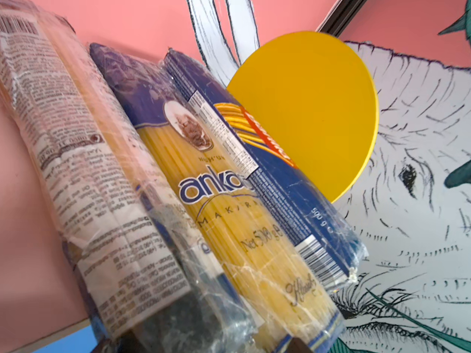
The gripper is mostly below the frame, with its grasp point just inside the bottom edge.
Prompt: Across and up/down, how far is the Ankara pack near (x=235, y=209) from where the TCP is pointing?
A. 23 millimetres to the left, 16 millimetres up
B. 23 millimetres to the right, 16 millimetres up
Response: B

Prompt: What vertical correction in the tool frame aligns the tool tip with the white-labelled pasta pack near (x=88, y=194)?
A. 43 millimetres down
B. 43 millimetres up
Response: B

Prompt: Would a 60 millimetres advance of the TCP along its approach vector fall short of the Ankara pack near (x=235, y=209)?
A. No
B. Yes
Response: B

Prompt: lateral offset of the white-labelled pasta pack near (x=88, y=194) from the end effector's fingertips.
A. 49 millimetres to the left
B. 49 millimetres to the right
Response: A

